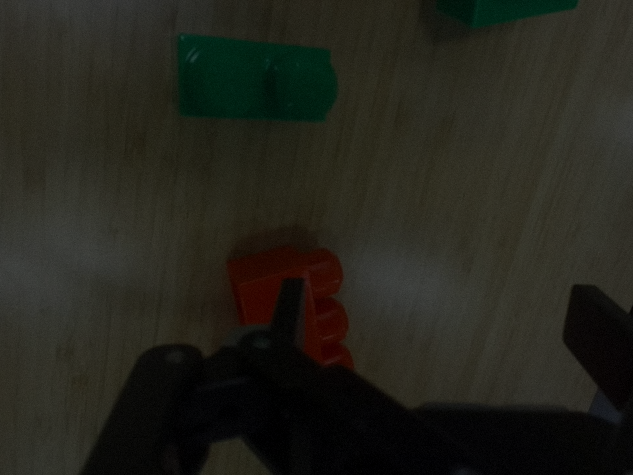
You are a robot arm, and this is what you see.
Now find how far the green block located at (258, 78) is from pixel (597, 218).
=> 28.8 cm
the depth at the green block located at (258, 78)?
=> 18.8 cm
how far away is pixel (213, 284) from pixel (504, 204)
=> 19.3 cm
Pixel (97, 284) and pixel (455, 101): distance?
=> 21.5 cm
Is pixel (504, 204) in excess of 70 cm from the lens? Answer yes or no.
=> no
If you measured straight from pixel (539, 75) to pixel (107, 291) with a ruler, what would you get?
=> 27.5 cm
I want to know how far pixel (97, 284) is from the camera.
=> 24.7 cm
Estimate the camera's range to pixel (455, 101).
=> 27.5 cm
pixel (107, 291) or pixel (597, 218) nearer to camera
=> pixel (107, 291)
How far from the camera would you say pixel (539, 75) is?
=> 28.9 cm
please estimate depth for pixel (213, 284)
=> 26.6 cm
